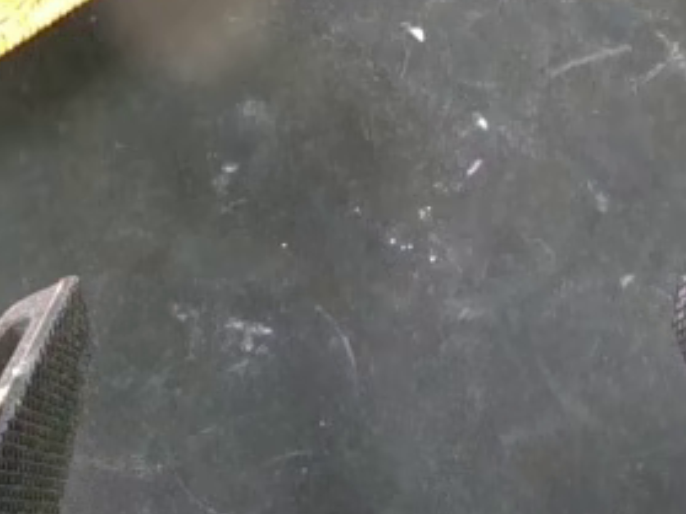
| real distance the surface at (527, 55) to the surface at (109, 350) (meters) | 0.172 |
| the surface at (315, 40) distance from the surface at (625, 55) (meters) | 0.111 |
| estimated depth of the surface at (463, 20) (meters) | 0.280 |
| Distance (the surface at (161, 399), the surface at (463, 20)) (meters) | 0.162 |
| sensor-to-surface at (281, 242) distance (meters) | 0.253 |
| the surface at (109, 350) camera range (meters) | 0.236 |
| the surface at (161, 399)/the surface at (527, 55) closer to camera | surface at (161, 399) |
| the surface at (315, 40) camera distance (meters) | 0.267 |
